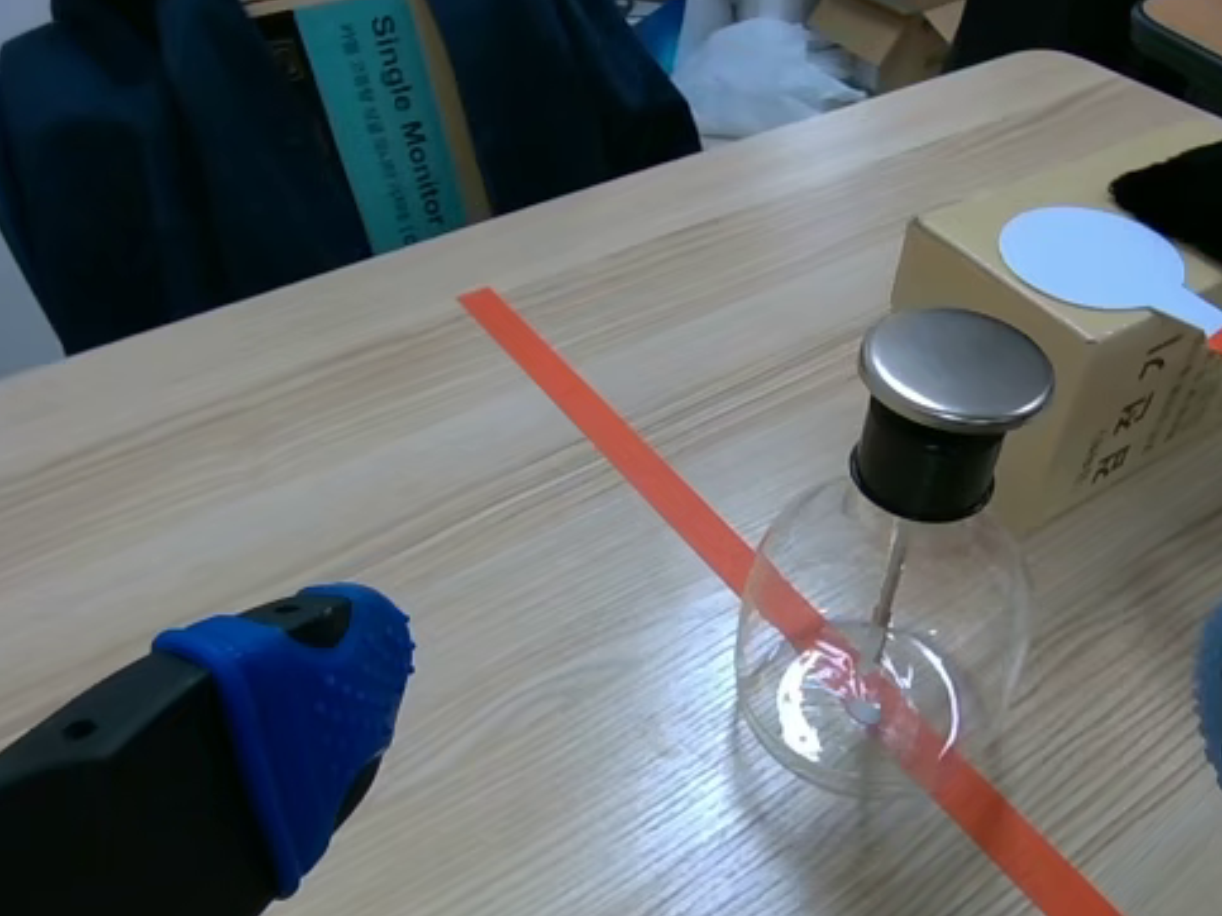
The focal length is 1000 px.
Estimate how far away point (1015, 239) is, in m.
0.374
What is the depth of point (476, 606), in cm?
38.6
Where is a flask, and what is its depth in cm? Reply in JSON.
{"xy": [884, 598], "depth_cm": 27.7}
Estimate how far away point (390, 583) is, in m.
0.393
